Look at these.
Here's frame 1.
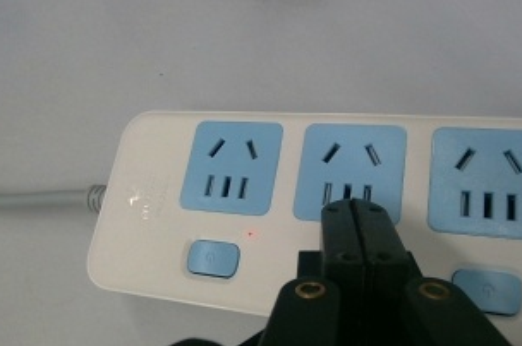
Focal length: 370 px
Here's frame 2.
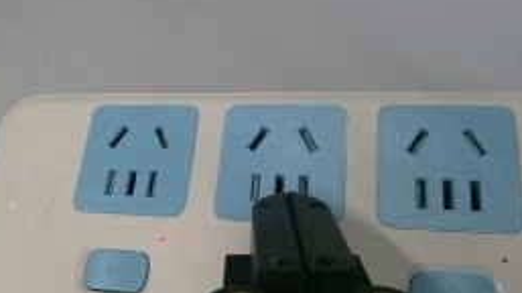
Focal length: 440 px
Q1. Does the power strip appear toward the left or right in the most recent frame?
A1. left

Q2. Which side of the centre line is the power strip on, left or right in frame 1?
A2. right

